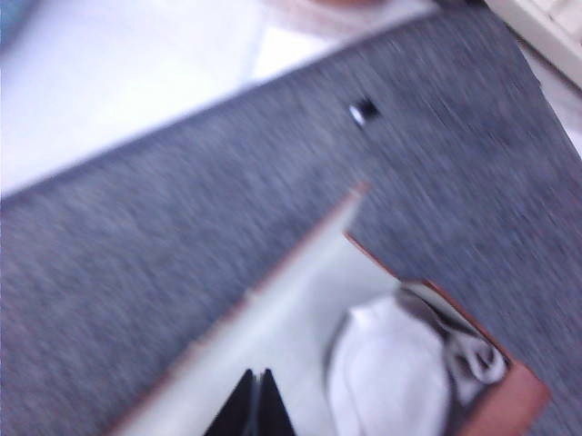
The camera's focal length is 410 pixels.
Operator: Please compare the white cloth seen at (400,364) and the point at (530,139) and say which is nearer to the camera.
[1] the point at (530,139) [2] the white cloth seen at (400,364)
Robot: [2]
